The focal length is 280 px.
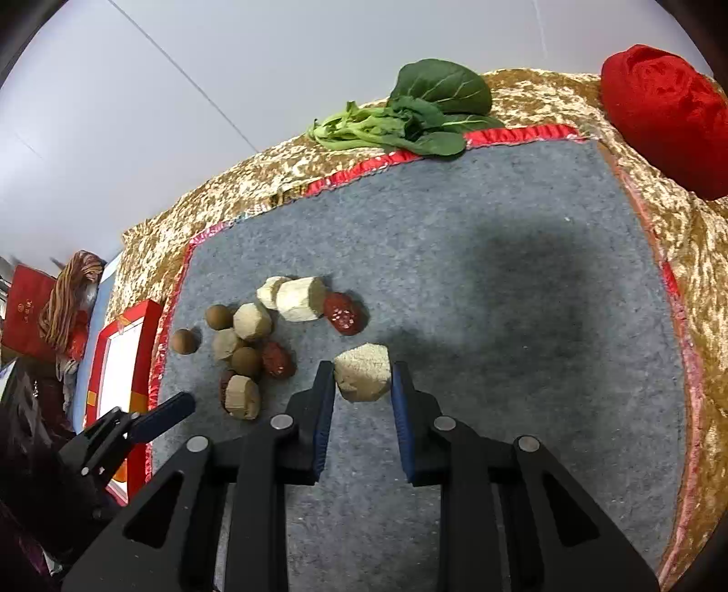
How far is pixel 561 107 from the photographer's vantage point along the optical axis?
15.9 centimetres

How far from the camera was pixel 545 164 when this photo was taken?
136 millimetres

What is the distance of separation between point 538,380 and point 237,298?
21.8 centimetres

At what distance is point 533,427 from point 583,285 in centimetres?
7.8

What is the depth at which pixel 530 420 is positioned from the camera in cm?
10.8

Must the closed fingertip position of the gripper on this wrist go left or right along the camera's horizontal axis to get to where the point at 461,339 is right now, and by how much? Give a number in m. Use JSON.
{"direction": "right", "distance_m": 0.051}

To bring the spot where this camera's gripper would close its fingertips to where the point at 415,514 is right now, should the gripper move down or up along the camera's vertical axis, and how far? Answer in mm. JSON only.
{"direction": "down", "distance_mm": 66}

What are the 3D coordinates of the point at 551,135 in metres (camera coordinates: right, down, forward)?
(0.131, -0.114, 0.136)

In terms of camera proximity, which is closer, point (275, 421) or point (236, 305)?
point (275, 421)

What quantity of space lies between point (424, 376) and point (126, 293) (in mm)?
507

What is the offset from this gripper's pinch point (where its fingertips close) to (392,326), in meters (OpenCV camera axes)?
(0.016, -0.023, 0.027)

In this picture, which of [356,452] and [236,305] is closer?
[356,452]

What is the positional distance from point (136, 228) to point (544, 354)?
67.6 centimetres

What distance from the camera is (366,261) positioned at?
0.176 metres

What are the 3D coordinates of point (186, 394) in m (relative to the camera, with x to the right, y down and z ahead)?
(-0.122, 0.065, 0.160)

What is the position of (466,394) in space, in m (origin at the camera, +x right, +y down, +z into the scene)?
(0.052, 0.046, 0.127)

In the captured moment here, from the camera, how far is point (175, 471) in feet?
0.174

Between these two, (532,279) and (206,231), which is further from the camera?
(206,231)

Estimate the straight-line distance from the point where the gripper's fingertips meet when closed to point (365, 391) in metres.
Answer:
0.019

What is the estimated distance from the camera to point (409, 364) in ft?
0.477

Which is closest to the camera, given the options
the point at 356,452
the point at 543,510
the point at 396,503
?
the point at 543,510

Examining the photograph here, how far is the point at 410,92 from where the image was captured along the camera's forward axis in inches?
6.47

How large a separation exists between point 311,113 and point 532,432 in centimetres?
35.6

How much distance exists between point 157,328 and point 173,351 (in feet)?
0.181

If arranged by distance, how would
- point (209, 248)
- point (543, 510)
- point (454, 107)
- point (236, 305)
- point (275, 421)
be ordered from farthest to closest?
1. point (209, 248)
2. point (236, 305)
3. point (454, 107)
4. point (275, 421)
5. point (543, 510)

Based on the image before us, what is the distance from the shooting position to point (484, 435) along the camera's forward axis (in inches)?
4.51

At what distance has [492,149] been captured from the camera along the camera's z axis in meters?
0.154
